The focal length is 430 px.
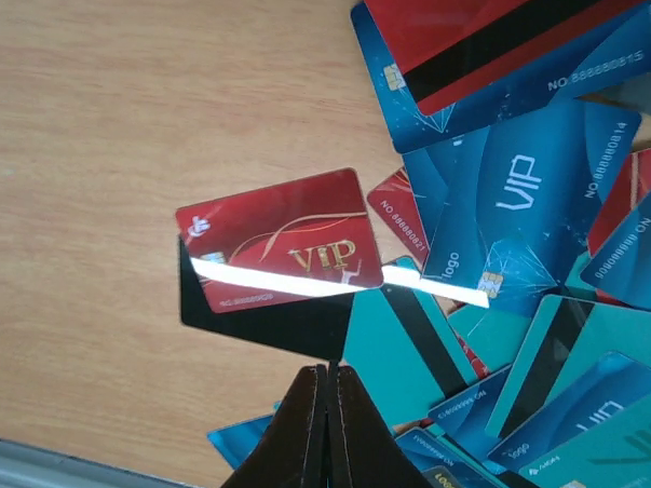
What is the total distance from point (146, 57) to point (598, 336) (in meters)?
0.213

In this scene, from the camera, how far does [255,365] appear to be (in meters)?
0.222

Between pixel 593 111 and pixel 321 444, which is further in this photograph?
pixel 593 111

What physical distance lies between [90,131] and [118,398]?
16.1cm

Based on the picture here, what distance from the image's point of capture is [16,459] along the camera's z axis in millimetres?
308

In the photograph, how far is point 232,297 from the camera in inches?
8.03

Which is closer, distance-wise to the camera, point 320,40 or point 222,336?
point 320,40

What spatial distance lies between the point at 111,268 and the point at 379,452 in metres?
0.193

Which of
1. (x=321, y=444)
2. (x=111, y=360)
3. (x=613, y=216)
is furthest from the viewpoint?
(x=111, y=360)

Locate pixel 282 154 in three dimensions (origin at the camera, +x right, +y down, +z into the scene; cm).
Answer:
(-1.7, -3.6, 17.1)

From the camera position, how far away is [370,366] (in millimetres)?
207

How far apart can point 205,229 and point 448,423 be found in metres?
0.150

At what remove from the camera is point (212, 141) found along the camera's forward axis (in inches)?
6.86

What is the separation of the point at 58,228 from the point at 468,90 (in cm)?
19.7

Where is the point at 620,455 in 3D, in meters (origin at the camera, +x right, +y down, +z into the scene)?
(0.137, 0.098, 0.197)

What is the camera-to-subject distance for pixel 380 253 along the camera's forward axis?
18.1 centimetres

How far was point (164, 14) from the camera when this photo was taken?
156 mm

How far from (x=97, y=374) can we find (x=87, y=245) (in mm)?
87

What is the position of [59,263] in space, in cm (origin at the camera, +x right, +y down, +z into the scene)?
(-13.8, 1.0, 21.8)

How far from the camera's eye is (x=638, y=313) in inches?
6.46

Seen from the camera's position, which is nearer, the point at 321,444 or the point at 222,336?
the point at 321,444

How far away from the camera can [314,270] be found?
0.622 feet

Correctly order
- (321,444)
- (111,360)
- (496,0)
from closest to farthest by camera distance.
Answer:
(321,444) < (496,0) < (111,360)
